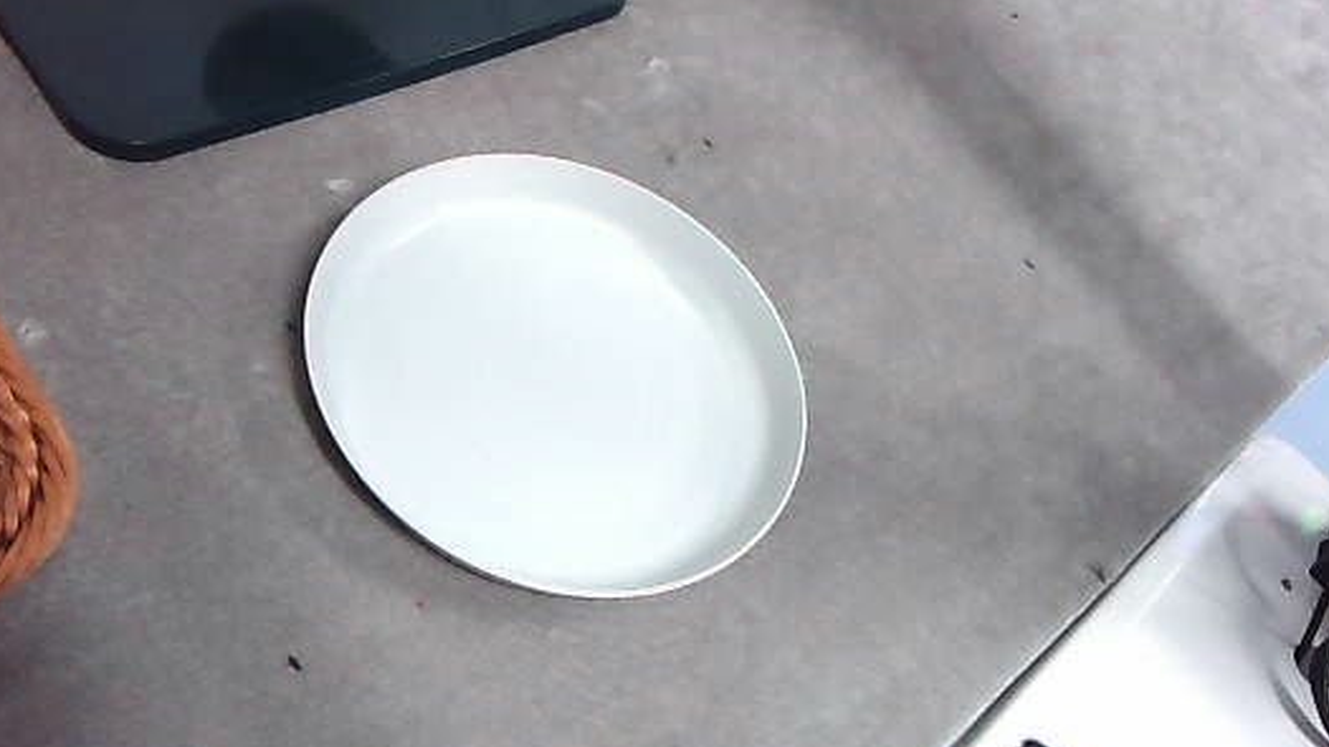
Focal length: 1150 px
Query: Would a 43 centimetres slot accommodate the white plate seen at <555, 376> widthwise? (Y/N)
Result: Y
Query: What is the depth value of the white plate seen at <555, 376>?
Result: 425 millimetres
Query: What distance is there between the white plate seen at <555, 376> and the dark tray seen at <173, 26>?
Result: 197 millimetres
